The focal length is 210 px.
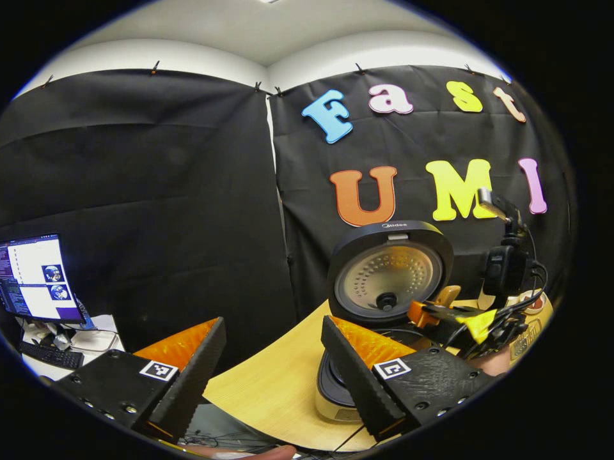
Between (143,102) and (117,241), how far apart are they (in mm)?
644

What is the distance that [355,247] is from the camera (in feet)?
0.920

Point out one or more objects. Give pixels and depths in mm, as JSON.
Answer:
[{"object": "rice cooker lid", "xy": [391, 269], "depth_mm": 309}]

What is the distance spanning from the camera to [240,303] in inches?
33.67

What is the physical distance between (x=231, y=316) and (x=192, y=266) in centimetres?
33.4

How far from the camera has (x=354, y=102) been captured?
0.841 meters

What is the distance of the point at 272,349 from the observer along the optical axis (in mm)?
476

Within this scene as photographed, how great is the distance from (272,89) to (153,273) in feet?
4.552

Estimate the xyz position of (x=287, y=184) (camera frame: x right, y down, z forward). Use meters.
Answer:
(-0.097, -0.267, 1.035)

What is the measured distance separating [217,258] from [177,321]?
353mm

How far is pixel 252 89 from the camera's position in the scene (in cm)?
90.2

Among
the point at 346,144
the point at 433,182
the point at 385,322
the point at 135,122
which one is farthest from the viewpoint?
the point at 346,144

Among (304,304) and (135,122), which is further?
(304,304)

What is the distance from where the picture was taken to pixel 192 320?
0.665m

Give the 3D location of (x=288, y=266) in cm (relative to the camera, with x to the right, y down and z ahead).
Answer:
(-10.1, 23.0, 110.2)

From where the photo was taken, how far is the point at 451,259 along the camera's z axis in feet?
0.835

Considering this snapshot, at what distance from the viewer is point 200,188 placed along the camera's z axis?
2.365 ft

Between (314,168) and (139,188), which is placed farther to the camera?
(314,168)
